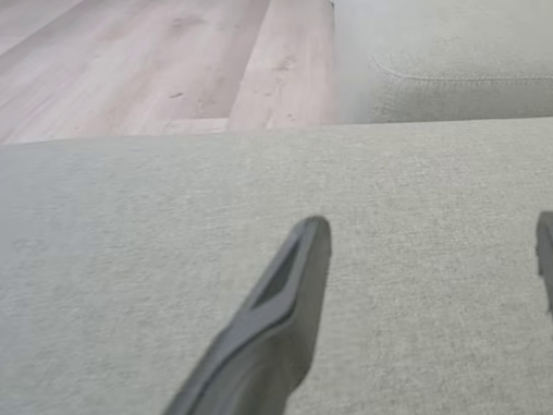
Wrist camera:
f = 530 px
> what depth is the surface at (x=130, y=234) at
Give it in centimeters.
Around 33 centimeters.
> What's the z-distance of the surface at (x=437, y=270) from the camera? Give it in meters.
Around 0.26 meters.
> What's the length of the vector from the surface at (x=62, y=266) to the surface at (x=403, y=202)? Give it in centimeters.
Around 18 centimeters.
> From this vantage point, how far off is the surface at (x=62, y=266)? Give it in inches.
Around 12 inches.
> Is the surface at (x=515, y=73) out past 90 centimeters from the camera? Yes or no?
No.
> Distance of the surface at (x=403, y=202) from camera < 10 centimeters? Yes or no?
No.
